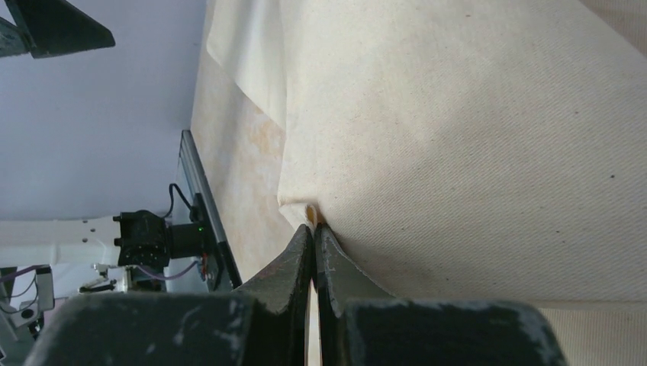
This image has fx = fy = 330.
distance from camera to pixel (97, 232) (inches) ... 20.0
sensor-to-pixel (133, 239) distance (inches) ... 20.7
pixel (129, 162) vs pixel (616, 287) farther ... pixel (129, 162)
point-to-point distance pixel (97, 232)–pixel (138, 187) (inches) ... 14.9
